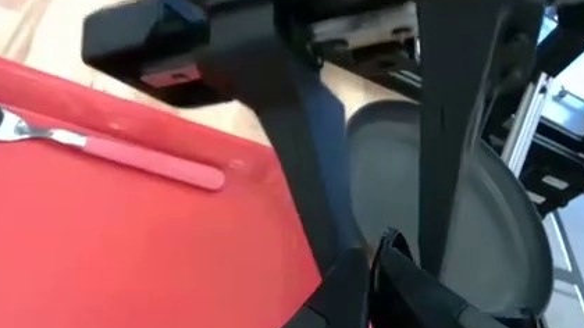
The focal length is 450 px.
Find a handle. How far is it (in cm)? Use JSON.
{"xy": [181, 170], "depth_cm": 32.4}
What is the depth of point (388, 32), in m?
0.143
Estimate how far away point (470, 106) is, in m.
0.118
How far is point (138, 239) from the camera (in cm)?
28.9
